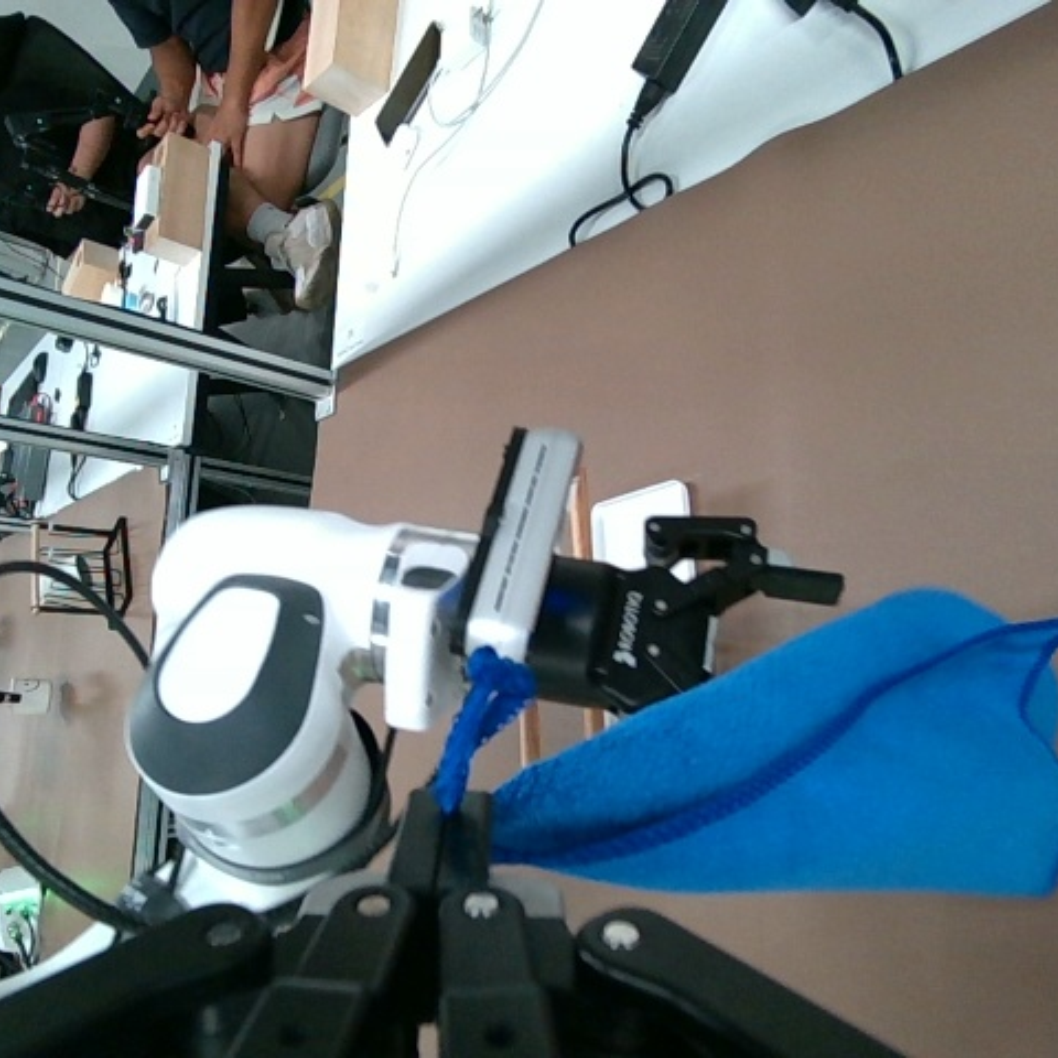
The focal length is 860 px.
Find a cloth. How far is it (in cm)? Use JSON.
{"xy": [873, 754], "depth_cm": 23.7}
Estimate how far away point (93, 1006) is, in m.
0.10
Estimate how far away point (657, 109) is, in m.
0.82
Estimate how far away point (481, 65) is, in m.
1.07
